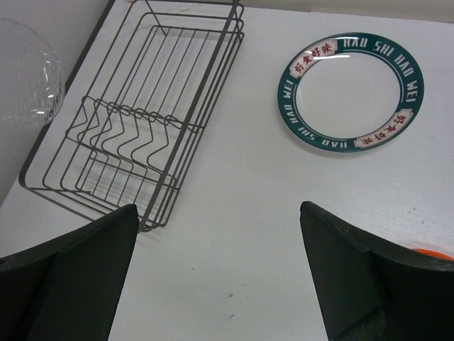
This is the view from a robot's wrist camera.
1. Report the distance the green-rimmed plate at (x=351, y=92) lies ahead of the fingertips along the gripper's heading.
0.280 m.
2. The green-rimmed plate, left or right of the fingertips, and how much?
Right by 0.193 m.
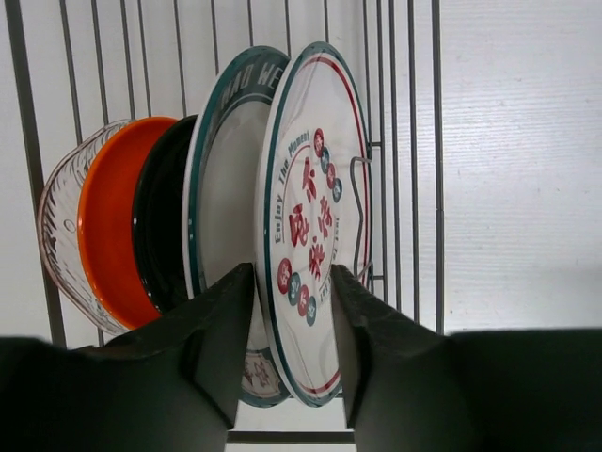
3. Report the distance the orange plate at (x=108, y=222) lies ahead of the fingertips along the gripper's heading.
0.053 m.
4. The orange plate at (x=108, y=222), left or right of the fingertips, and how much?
Left by 0.104 m.
